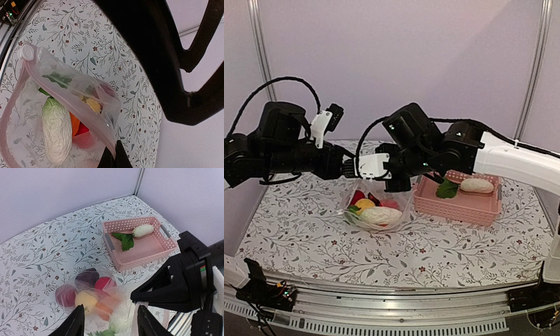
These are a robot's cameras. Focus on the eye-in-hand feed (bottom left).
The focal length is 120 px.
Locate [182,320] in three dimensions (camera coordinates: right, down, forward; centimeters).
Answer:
(28.7, 28.3, 36.4)

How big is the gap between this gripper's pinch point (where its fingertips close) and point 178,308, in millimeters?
82

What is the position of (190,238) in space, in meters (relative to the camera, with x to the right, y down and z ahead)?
(0.087, -0.013, 0.111)

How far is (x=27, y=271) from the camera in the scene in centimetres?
39.7

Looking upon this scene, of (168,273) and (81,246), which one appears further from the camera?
(81,246)

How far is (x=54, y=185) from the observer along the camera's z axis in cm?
46.0

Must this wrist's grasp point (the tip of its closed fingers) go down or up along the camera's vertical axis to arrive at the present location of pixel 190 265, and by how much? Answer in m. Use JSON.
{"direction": "up", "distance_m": 0.039}

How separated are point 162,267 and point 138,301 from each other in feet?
0.177

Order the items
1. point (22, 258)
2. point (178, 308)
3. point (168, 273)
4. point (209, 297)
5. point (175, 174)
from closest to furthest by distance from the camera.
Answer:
1. point (209, 297)
2. point (178, 308)
3. point (168, 273)
4. point (22, 258)
5. point (175, 174)

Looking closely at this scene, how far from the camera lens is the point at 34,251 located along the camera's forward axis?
0.453 m

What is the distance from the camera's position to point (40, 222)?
54.8 centimetres

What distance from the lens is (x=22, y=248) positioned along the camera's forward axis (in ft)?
1.472

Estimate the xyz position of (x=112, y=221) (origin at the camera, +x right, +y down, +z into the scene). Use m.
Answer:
(0.007, -0.124, 0.499)

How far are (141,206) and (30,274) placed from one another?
29.74 inches

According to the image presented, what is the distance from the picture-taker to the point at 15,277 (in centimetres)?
37.1

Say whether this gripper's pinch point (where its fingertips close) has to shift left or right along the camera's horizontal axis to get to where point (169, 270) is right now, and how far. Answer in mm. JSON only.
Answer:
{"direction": "right", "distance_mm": 72}

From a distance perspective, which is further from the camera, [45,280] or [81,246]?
[81,246]

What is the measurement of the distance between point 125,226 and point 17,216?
524 mm

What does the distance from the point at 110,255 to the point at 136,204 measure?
0.466 m

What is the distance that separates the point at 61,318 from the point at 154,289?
0.334 metres

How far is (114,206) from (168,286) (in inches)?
26.51

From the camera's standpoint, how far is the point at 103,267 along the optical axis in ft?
1.517

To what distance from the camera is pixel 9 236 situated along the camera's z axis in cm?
45.5

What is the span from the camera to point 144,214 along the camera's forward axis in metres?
0.700

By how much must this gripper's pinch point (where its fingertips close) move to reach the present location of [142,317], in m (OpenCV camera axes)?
(0.024, -0.001, -0.015)

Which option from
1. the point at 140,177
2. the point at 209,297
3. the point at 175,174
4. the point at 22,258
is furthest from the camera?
the point at 140,177

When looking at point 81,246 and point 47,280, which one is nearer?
point 47,280
